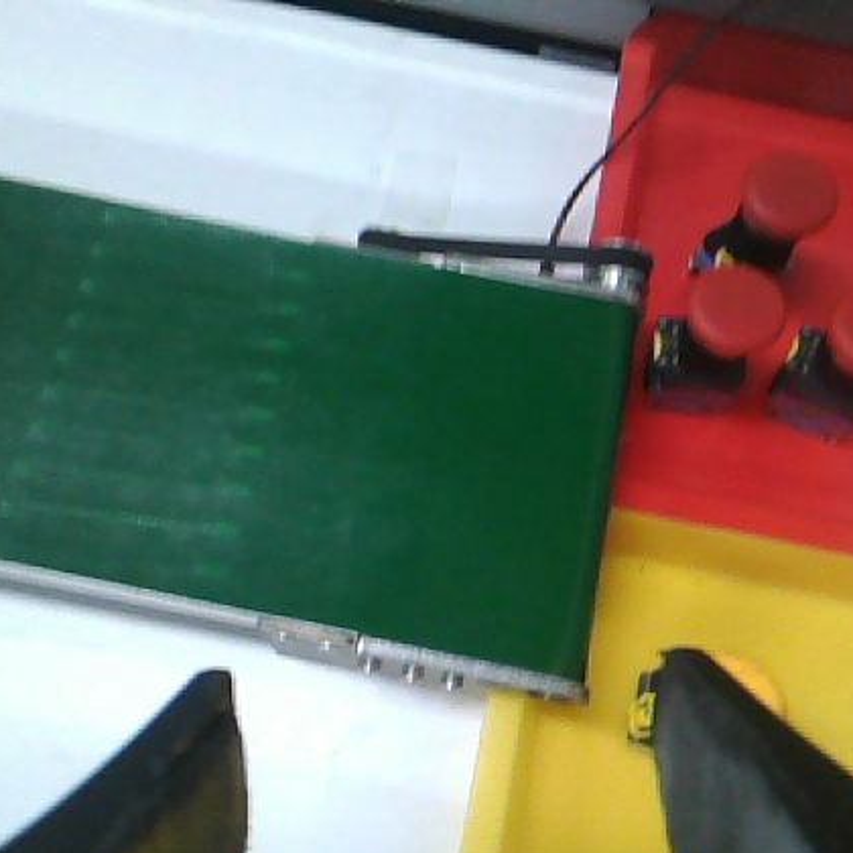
Splitting the image down the middle and listing items per half, on which half's list, right or left, does the red button at 738,305 appear?
[A] left [B] right
[B]
If this photo were printed and then turned round through a half circle, which side would the red button at 738,305 be on, right or left?
[A] left [B] right
[A]
